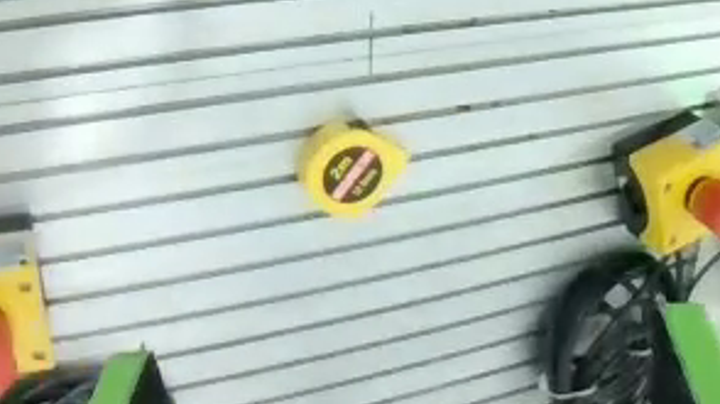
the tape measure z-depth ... 0.550 m.
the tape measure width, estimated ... 0.058 m.
